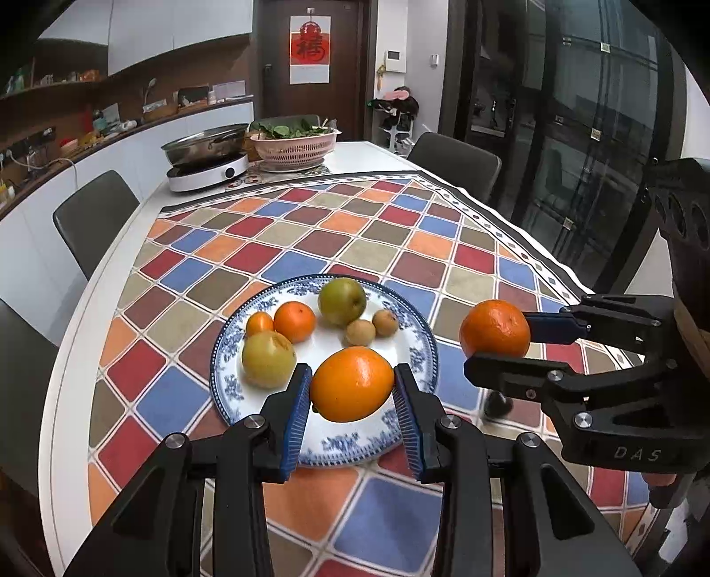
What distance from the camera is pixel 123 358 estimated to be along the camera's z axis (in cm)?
23.7

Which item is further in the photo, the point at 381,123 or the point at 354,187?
the point at 381,123

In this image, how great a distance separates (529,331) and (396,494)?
151 millimetres

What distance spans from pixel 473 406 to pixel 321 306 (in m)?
0.177

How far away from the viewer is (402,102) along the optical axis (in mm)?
1660

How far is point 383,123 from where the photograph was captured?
188.2 centimetres

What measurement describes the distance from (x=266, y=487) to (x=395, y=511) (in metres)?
0.100

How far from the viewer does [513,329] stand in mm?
118

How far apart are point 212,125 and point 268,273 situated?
1684mm

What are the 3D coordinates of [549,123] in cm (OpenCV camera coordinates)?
(101.3, -91.7, 89.3)

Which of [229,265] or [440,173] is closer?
[229,265]

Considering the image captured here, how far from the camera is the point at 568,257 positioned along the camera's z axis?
3.528ft

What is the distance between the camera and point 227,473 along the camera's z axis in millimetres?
54

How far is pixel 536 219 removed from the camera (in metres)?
1.220

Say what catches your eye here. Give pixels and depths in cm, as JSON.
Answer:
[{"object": "blue-patterned white plate", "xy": [412, 350], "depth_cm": 25.9}, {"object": "steel pan", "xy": [206, 152], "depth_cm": 54.9}, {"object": "smooth orange", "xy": [351, 384], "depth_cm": 10.4}]

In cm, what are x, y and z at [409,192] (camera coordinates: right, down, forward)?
(13.5, -25.7, 59.5)

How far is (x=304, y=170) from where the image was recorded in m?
0.697

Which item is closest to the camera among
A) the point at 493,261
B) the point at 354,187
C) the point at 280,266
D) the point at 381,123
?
the point at 280,266
